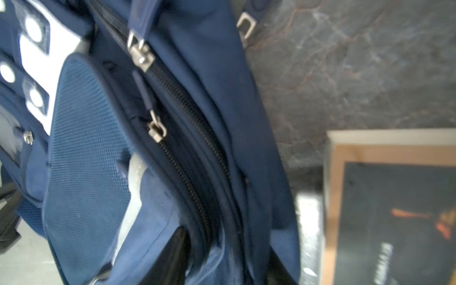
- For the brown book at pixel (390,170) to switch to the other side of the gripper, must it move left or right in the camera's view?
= left
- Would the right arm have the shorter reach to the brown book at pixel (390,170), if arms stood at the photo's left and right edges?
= yes
